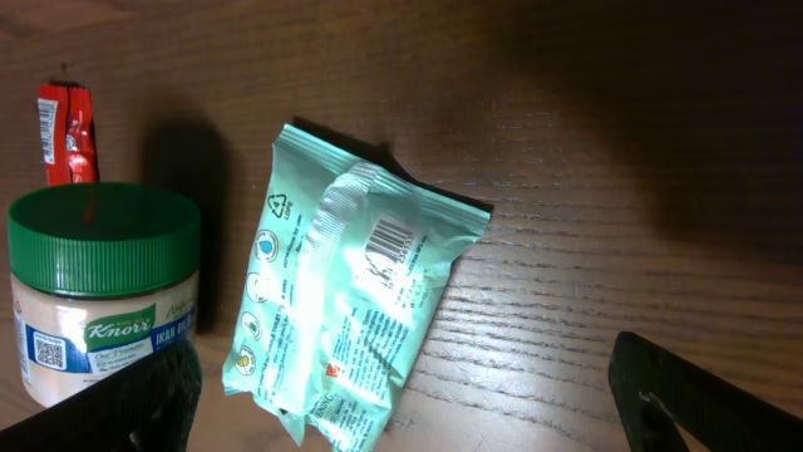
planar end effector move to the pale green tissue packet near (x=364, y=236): Left 1.2 cm, then up 0.9 cm.
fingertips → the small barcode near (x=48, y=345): 14.6 cm.
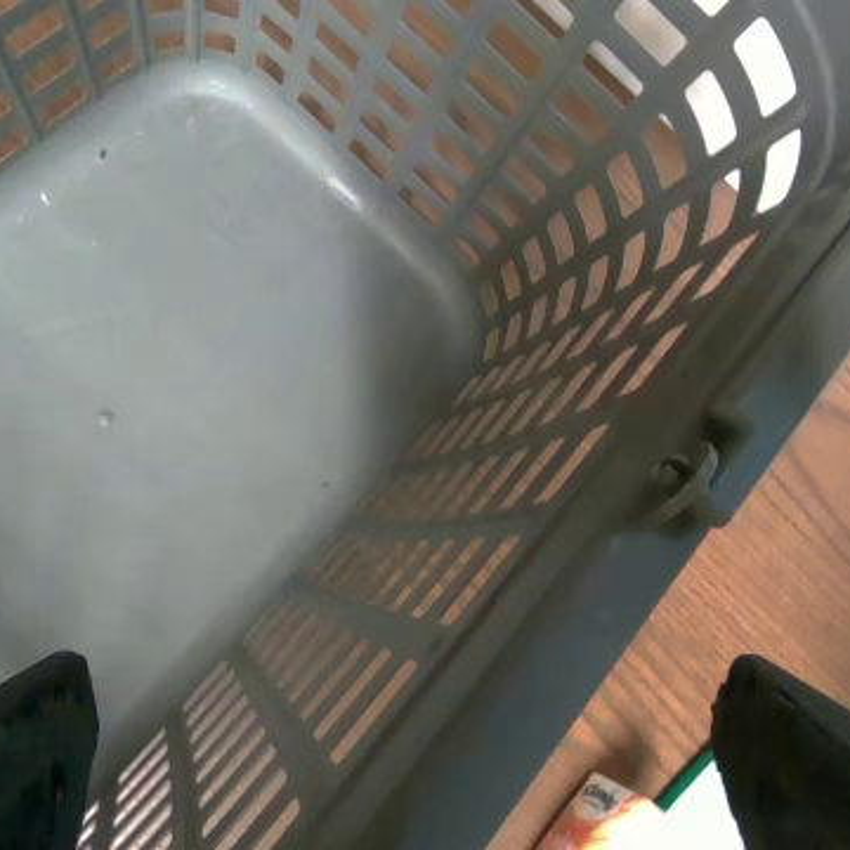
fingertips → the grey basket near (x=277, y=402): 29.6 cm.
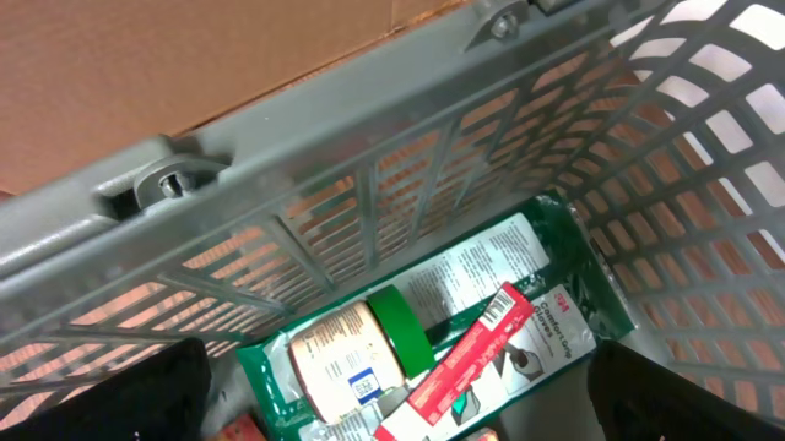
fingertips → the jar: 16.6 cm.
